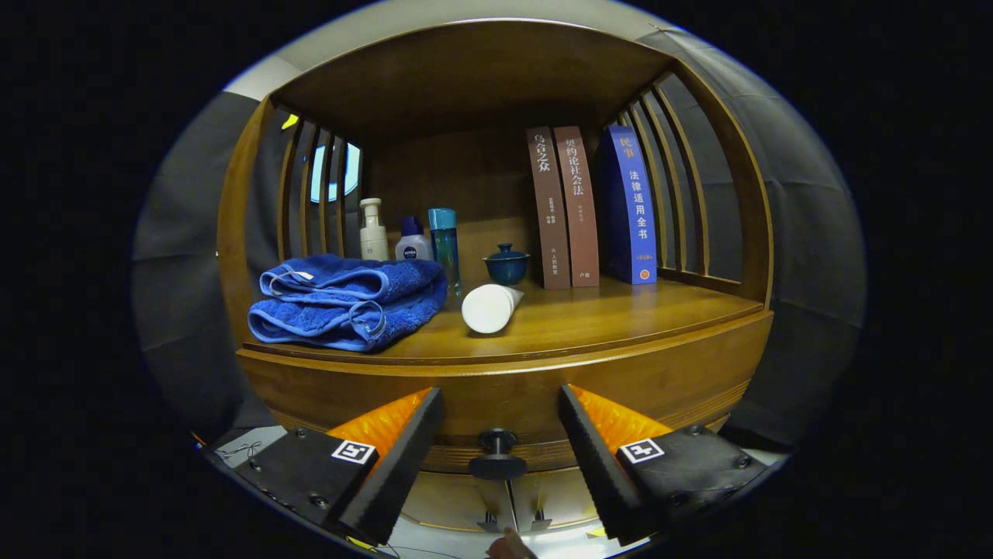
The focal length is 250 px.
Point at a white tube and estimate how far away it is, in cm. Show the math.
Pixel: (490, 307)
Edges: (465, 296), (510, 319)
Apparent size = √((510 − 465)² + (319 − 296)²) = 51 px
True size ≈ 3.7 cm
Distance = focal length × true size / apparent size = 250 × 3.7 / 51 = 18.1 cm
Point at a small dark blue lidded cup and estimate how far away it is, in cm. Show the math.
Pixel: (506, 264)
Edges: (490, 255), (524, 277)
Apparent size = √((524 − 490)² + (277 − 255)²) = 40 px
True size ≈ 6.3 cm
Distance = focal length × true size / apparent size = 250 × 6.3 / 40 = 39.4 cm
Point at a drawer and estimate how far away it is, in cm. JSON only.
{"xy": [512, 387], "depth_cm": 13.1}
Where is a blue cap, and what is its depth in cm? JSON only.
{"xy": [411, 223], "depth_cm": 37.2}
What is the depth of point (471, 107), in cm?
33.4
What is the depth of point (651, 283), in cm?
30.7
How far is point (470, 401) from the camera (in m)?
0.132
